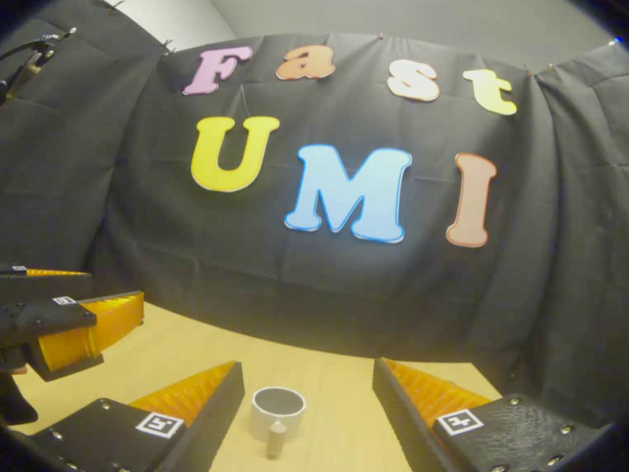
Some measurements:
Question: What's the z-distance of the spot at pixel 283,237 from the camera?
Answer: 759 mm

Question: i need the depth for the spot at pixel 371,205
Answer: 700 mm

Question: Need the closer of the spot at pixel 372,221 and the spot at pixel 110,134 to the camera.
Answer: the spot at pixel 372,221

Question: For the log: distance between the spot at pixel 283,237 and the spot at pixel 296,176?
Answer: 206 mm

